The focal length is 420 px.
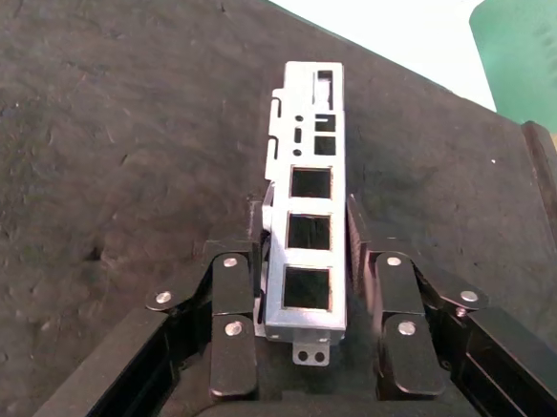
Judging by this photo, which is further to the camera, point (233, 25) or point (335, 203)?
point (233, 25)

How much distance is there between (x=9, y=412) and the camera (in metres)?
0.114

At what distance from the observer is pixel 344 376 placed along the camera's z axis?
0.165 metres

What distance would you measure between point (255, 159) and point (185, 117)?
0.035m

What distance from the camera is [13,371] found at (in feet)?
0.384

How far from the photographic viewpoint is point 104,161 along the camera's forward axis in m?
0.151

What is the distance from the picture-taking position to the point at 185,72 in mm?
184

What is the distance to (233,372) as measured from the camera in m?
0.082

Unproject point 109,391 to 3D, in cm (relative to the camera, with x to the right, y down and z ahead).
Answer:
(-3.2, 3.4, 7.8)

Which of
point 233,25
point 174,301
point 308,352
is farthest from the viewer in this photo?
point 233,25

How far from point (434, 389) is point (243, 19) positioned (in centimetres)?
19.5

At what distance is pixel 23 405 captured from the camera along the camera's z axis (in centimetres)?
11.6

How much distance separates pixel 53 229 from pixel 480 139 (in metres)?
0.263

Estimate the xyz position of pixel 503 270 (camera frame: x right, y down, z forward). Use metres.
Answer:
(0.132, 0.036, 0.242)

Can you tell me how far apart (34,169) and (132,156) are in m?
0.033

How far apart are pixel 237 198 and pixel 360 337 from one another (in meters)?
0.078

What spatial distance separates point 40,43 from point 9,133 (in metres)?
0.040

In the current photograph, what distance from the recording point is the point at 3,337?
0.388 ft

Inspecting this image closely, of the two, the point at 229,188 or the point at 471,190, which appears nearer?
the point at 229,188

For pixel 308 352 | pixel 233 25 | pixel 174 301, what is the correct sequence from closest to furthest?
1. pixel 174 301
2. pixel 308 352
3. pixel 233 25

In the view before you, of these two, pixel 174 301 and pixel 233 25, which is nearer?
pixel 174 301

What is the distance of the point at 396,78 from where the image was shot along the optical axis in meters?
0.263

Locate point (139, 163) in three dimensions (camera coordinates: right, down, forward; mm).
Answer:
(-53, -17, 157)
